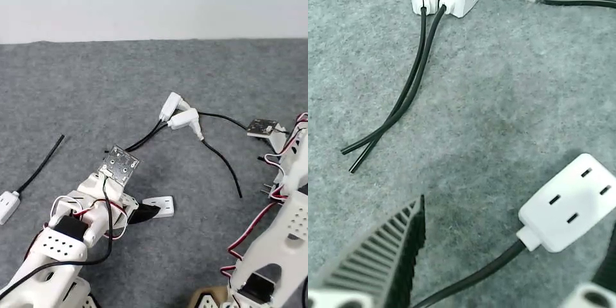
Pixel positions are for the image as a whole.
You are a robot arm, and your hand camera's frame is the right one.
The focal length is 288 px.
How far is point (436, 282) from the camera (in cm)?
16.2
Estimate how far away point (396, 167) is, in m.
0.189
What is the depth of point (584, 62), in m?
0.195
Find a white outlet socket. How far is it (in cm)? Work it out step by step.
Location: (573, 201)
Edges: (534, 235), (608, 171)
Apparent span = √((608 - 534)² + (235 - 171)²) = 98 px
Actual span ≈ 5.0 cm
Distance from the camera = focal length × actual span / apparent span = 288 × 5.0 / 98 = 14.7 cm
